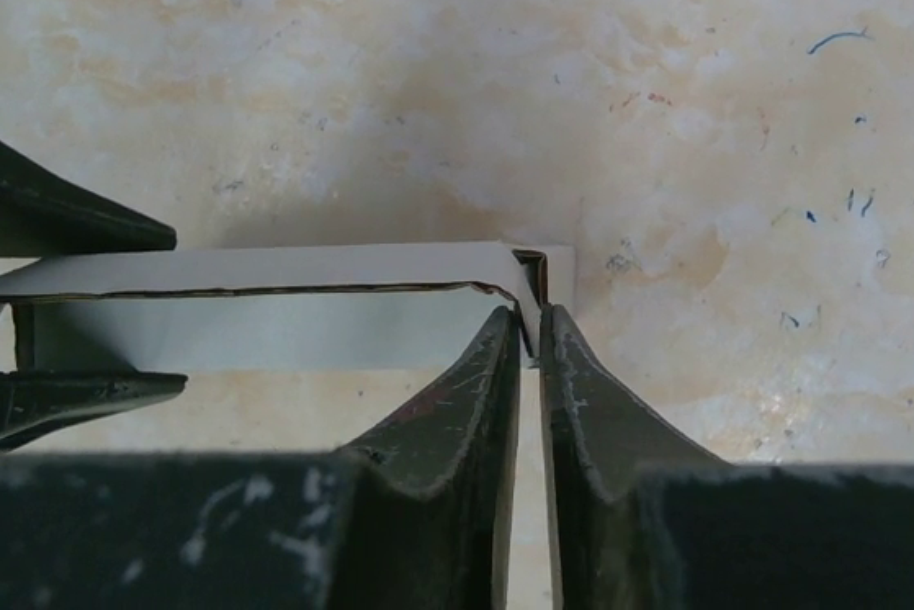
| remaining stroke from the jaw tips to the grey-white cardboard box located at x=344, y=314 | 1.0 cm |
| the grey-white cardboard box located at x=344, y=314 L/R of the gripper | left |
